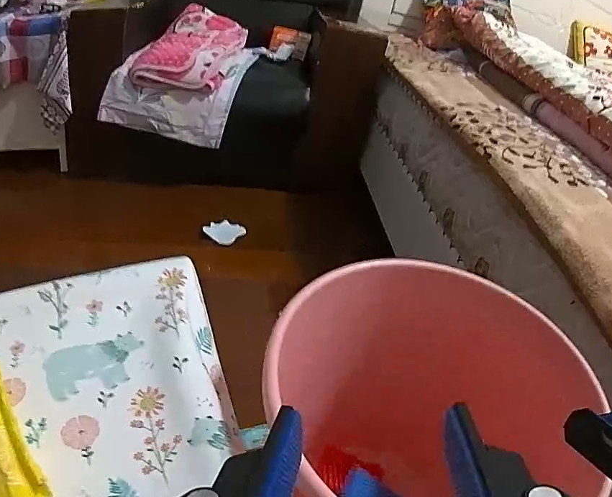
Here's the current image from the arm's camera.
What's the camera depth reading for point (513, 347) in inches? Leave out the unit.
12
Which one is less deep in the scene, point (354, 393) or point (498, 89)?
point (354, 393)
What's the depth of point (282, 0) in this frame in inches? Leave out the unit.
58
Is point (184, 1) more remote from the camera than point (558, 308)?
yes
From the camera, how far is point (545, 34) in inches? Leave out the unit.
64
